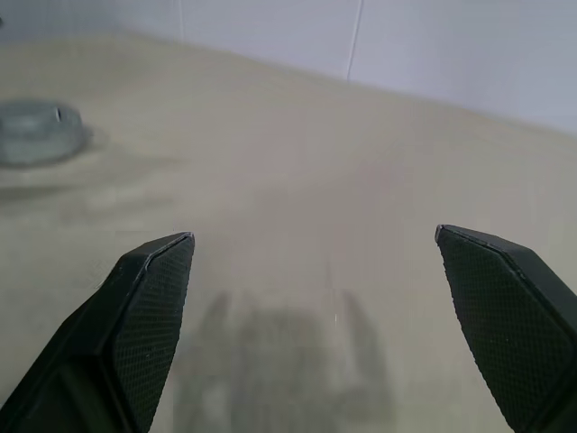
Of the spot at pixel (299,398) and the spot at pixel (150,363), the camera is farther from the spot at pixel (299,398).
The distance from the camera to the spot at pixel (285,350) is 19.3cm.
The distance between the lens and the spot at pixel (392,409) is 16.9cm.
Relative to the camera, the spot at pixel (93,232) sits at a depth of 25.3cm.
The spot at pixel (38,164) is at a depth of 31.9cm.
